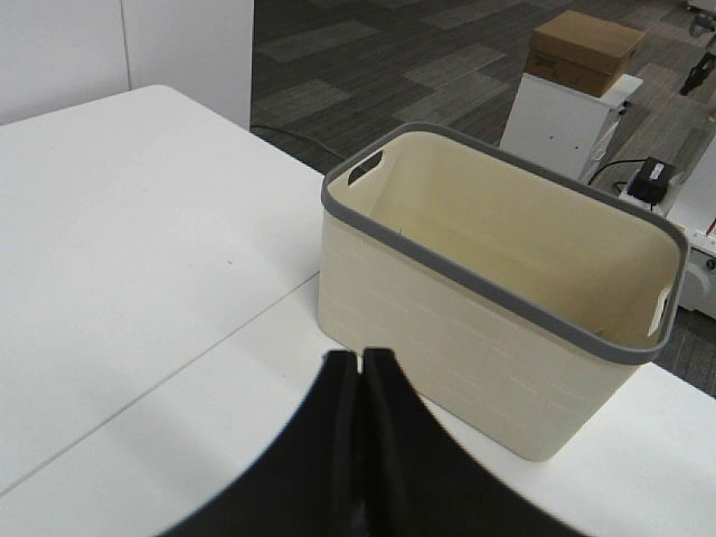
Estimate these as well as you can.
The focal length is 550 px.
depth order the surface at (589,111) vs the surface at (145,68) - farther	the surface at (589,111)
the surface at (509,384)/the surface at (371,38) closer to camera	the surface at (509,384)
sensor-to-surface at (449,72) distance	3393 mm
est. distance the surface at (107,478) to the surface at (509,384)	395 mm
distance between the surface at (185,300) and the surface at (589,111)	1981 mm
the surface at (107,478) distance from viewpoint	521 mm
measured depth of the surface at (185,300)	704 mm
